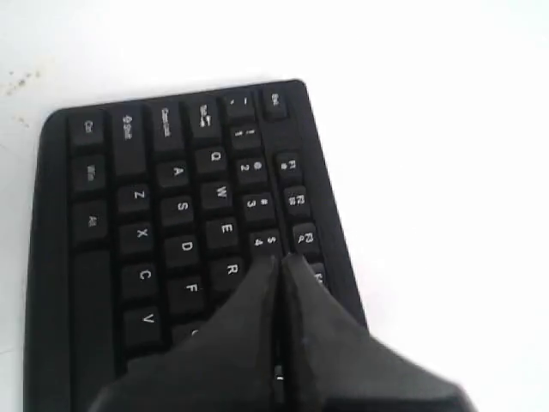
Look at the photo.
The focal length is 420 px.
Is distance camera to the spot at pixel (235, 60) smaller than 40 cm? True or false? true
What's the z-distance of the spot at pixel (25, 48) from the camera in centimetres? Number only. 24.9
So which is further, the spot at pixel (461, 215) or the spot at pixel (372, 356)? spot at pixel (461, 215)
